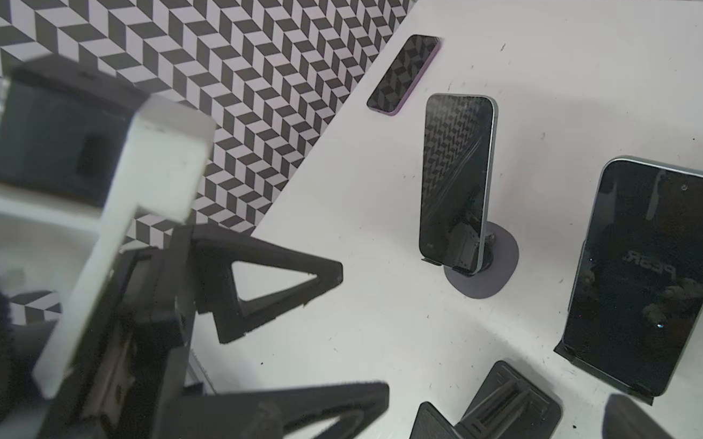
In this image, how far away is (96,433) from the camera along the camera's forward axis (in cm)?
12.3

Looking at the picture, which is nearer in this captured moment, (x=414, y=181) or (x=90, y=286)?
(x=90, y=286)

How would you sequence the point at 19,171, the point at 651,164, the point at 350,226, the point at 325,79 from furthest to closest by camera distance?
the point at 325,79
the point at 350,226
the point at 651,164
the point at 19,171

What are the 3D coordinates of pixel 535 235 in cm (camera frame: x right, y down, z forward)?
(19.6, 1.7, 34.9)

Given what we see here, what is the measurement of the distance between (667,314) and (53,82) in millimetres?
286

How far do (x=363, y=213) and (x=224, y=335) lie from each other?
305mm

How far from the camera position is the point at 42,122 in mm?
112

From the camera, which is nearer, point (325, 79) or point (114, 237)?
point (114, 237)

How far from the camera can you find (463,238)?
308mm

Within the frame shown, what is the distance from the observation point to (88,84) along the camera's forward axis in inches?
4.62

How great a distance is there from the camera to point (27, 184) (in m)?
0.12

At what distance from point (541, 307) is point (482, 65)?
34.3cm

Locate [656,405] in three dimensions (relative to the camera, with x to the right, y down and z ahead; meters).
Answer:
(0.238, 0.138, 0.239)

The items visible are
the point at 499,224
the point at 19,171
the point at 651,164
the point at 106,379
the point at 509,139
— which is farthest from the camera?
the point at 509,139

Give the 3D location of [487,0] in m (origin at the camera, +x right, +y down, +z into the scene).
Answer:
(0.219, -0.328, 0.538)

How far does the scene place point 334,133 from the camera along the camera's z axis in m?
0.63

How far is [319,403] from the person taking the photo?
142 mm

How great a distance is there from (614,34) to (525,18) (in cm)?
13.2

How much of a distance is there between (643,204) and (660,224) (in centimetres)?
1.3

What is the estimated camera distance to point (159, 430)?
119 mm

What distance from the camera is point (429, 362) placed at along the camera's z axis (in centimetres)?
36.5

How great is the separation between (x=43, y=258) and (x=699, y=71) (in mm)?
518

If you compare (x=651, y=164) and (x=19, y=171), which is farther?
(x=651, y=164)
